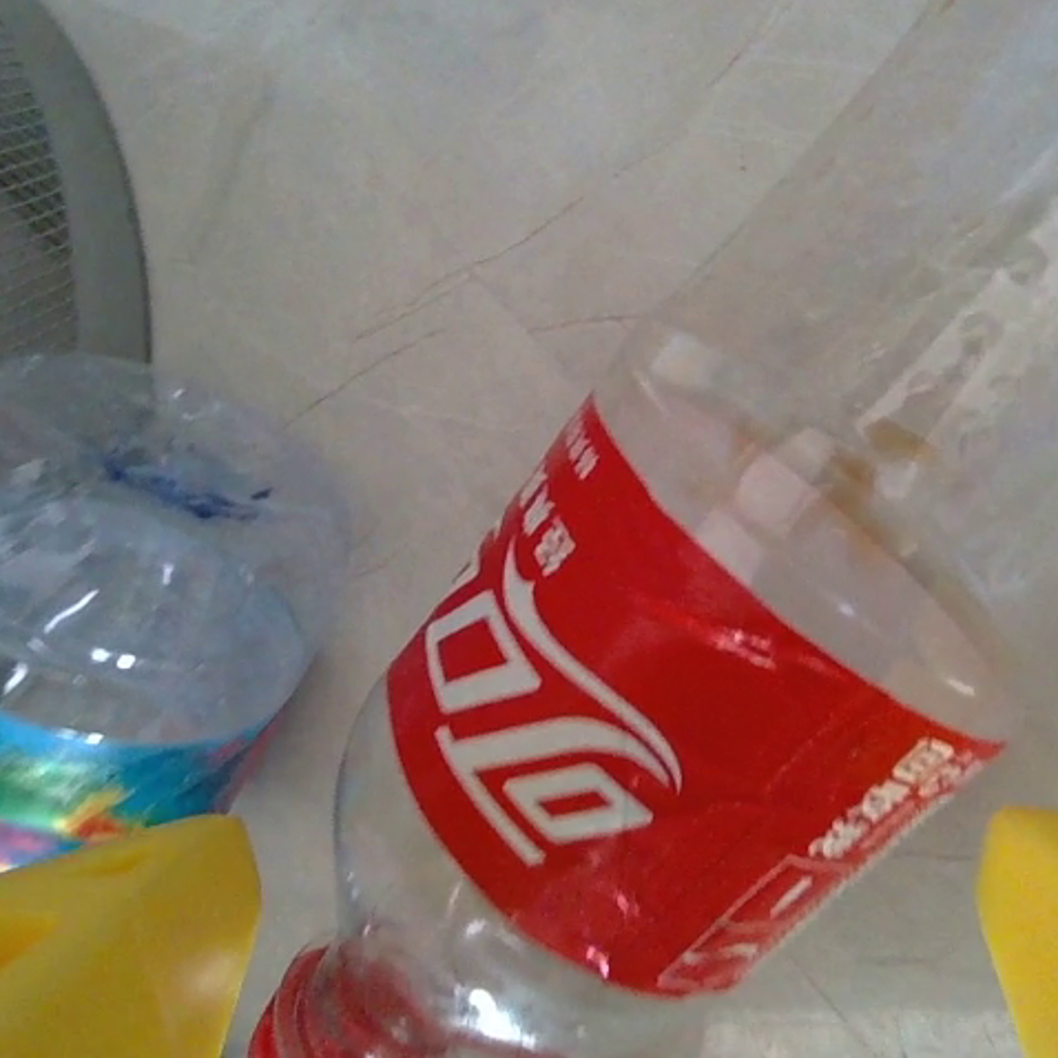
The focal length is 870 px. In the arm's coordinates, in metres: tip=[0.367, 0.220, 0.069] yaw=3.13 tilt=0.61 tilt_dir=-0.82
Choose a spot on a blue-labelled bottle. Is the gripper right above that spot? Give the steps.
Blue-labelled bottle: at (83, 662)
Going straight down, the gripper lands at: (614, 857)
Offset right in the image ≈ -0.083 m
Offset up in the image ≈ 0.015 m
Image right, in the arm's axes = (cos(yaw), sin(yaw)) = (cos(3.13), sin(3.13)) = (-1.000, 0.012)
Image up, in the arm's axes = (-sin(yaw), cos(yaw)) = (-0.012, -1.000)
Move = offset right × image right + offset up × image up = -0.083 × (-1.000, 0.012) + 0.015 × (-0.012, -1.000) = (0.083, -0.016) m
New position = tip + move = (0.367, 0.220) + (0.083, -0.016) = (0.450, 0.204) m
Length of the move = √(0.083² + (-0.016)²) = 0.085 m
Lined up (within 0.02 m)? 0.085 ≥ 0.02, so no
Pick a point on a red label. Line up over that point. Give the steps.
Red label: at (678, 751)
Going straight down, the gripper lands at: (614, 857)
Offset right in the image ≈ 0.010 m
Offset up in the image ≈ 0.014 m
Image right, in the arm's axes = (cos(yaw), sin(yaw)) = (cos(3.13), sin(3.13)) = (-1.000, 0.012)
Image up, in the arm's axes = (-sin(yaw), cos(yaw)) = (-0.012, -1.000)
Move = offset right × image right + offset up × image up = 0.010 × (-1.000, 0.012) + 0.014 × (-0.012, -1.000) = (-0.010, -0.014) m
New position = tip + move = (0.367, 0.220) + (-0.010, -0.014) = (0.357, 0.206) m
Length of the move = √((-0.010)² + (-0.014)²) = 0.017 m
Lined up before the move (within 0.02 m)? 0.017 < 0.02, so yes
